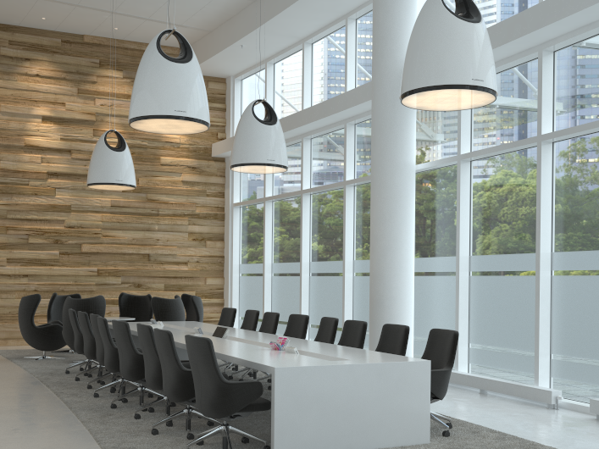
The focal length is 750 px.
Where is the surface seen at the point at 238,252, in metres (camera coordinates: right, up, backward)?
(-1.41, -0.66, -17.41)

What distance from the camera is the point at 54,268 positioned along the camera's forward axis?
1599cm

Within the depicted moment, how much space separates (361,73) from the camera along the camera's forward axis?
1339 cm

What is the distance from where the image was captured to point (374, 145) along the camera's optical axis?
1115 cm

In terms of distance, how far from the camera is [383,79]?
11.1 m

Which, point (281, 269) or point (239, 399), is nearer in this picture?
point (239, 399)

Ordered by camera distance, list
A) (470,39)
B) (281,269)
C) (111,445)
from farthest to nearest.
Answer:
(281,269) > (470,39) > (111,445)

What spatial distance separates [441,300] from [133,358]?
194 inches

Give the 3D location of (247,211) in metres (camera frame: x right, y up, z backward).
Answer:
(-1.18, 0.29, -17.16)

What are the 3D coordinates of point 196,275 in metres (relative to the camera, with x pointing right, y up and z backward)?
(-2.36, -1.18, -17.25)

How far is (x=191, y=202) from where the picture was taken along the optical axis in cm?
1735

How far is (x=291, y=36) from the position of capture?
14.9 m

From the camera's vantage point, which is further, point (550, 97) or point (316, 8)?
point (316, 8)

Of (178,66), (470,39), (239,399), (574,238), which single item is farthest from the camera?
(574,238)

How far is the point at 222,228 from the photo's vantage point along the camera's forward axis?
693 inches

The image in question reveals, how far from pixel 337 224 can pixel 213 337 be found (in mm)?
5470

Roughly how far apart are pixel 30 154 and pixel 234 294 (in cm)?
535

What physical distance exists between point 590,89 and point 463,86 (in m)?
2.82

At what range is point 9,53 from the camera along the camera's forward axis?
52.3 ft

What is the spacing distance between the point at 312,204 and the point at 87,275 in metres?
5.31

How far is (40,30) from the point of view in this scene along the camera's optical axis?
16258 millimetres

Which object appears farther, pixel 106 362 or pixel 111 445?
pixel 106 362

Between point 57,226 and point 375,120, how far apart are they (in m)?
8.16
